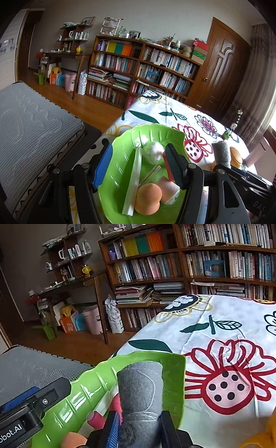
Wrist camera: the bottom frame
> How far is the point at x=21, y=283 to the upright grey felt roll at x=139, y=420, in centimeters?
435.2 cm
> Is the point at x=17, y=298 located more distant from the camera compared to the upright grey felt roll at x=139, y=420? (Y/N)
Y
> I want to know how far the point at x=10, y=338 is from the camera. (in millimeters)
3444 mm
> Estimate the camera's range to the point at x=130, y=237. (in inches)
61.1 in
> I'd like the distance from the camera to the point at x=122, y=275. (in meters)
1.811 m
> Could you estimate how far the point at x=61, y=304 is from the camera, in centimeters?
263.1 cm
